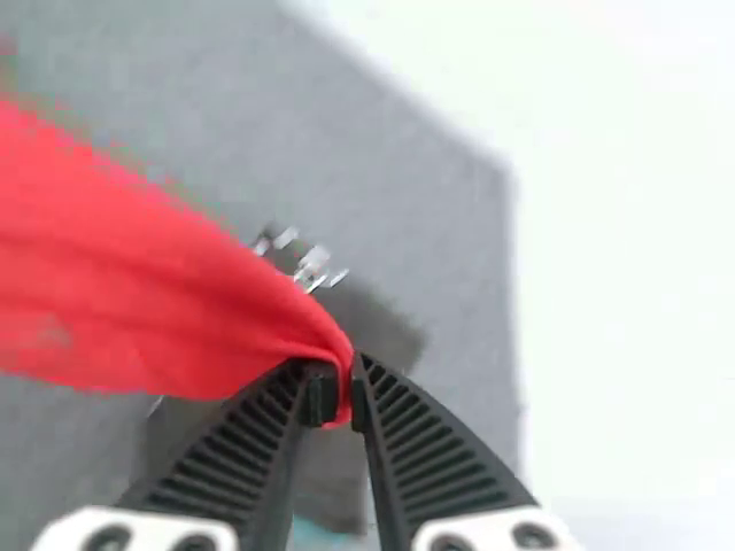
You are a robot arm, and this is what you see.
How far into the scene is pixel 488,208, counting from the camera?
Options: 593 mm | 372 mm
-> 593 mm
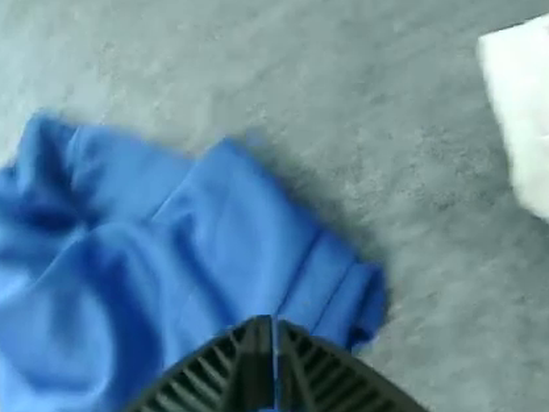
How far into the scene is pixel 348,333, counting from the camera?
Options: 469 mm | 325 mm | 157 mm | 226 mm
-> 226 mm
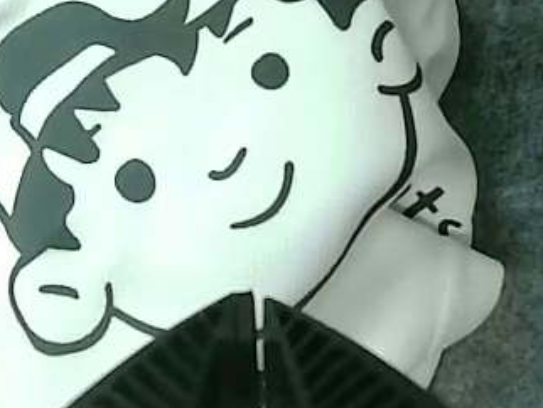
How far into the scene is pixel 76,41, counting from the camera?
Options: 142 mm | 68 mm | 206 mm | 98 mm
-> 206 mm
